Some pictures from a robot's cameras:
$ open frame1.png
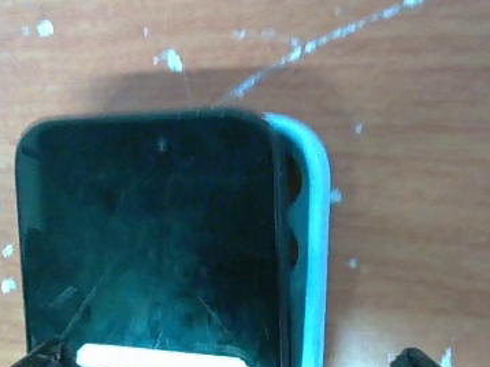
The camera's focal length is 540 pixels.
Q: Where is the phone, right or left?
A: left
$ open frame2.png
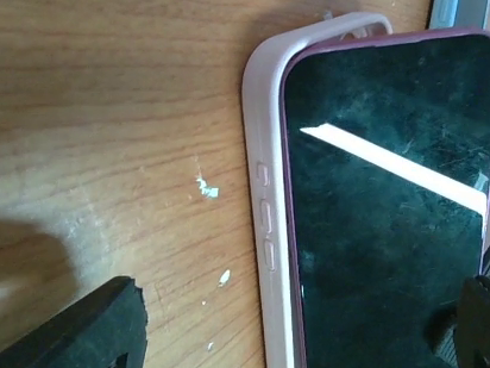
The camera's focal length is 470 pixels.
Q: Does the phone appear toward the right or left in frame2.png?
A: right
